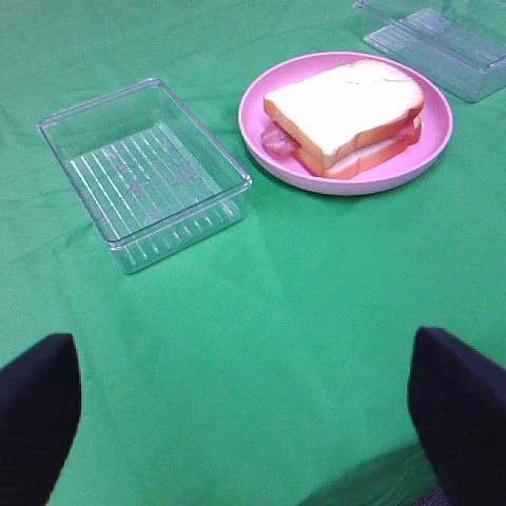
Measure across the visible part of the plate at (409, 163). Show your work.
Actual span ≈ 20.7 cm
Opposite edges: (239, 123), (452, 123)
Apparent span = 452 − 239 = 213 px
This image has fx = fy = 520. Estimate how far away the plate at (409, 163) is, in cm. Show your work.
Depth = focal length × actual span / apparent span = 520 × 20.7 / 213 = 50.5 cm
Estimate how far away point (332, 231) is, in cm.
46.3
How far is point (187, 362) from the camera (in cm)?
38.9
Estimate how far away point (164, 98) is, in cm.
54.2
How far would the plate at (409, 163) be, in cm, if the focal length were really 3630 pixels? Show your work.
Depth = focal length × actual span / apparent span = 3630 × 20.7 / 213 = 352.8 cm
